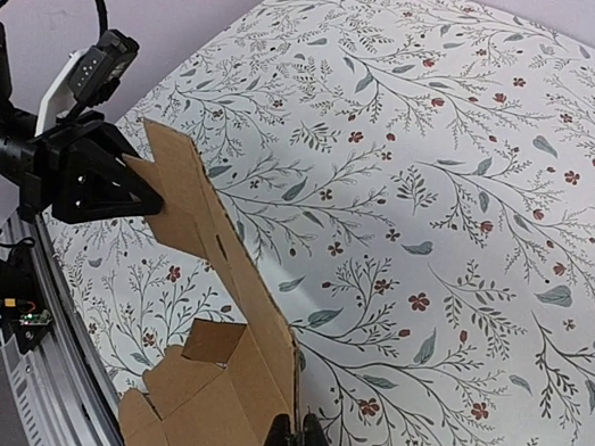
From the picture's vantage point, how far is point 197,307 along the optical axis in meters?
0.376

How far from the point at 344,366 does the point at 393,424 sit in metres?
0.064

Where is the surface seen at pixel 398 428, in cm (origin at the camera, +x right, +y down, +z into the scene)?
(7.9, 15.9, 26.5)

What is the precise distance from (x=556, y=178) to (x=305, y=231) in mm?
258

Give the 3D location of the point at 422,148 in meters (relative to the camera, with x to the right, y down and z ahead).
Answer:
(0.130, -0.077, 0.385)

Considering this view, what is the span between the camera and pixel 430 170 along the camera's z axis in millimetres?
370

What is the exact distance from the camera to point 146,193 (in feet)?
0.891

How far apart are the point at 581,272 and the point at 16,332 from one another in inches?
26.50

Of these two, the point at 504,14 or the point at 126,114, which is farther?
the point at 126,114

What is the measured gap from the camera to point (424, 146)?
386 millimetres

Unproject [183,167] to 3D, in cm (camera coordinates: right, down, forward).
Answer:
(-7.1, -3.4, 23.3)

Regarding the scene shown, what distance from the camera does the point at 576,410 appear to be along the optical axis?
0.222 meters

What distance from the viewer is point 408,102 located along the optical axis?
0.422m

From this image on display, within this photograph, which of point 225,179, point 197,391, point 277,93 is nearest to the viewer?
point 197,391

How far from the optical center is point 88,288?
43.9 cm

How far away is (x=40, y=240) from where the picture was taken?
1.721 ft

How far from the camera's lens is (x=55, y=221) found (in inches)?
21.02

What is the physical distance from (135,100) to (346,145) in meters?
0.457

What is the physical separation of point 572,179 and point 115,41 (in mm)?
407

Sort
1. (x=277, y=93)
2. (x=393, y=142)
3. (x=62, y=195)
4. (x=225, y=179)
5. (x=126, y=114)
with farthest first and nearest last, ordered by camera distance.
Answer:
(x=126, y=114)
(x=277, y=93)
(x=225, y=179)
(x=393, y=142)
(x=62, y=195)

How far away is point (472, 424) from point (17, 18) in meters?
0.762

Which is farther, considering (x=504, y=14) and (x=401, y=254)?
(x=504, y=14)

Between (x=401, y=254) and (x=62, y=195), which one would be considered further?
(x=401, y=254)
